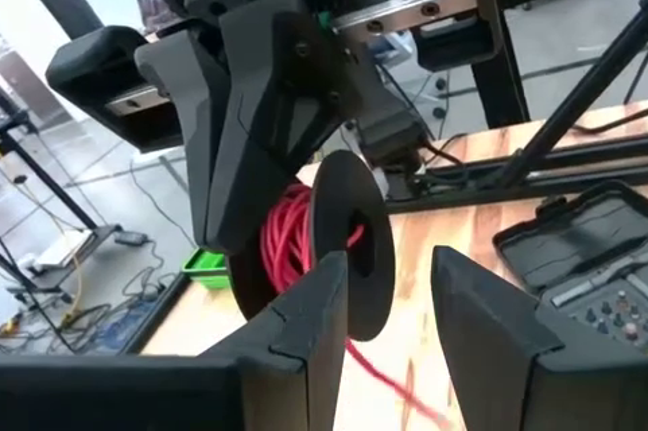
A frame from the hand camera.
Distance of the black reel at column 359, row 255 from the gripper fingertips?
[a] 52 mm
[b] 37 mm
a
